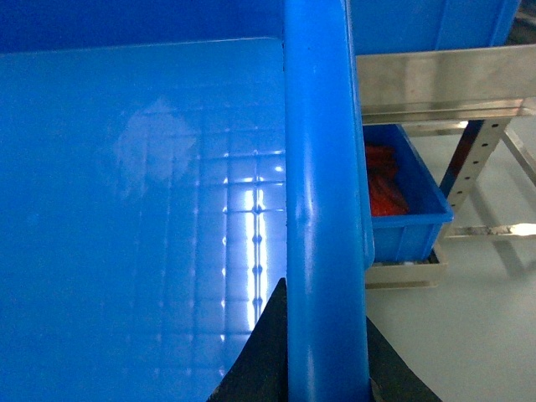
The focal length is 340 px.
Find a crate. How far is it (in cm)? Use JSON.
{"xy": [404, 238], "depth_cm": 84.5}
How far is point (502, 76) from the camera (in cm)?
45.6
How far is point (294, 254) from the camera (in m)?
0.07
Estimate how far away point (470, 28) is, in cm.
41.3
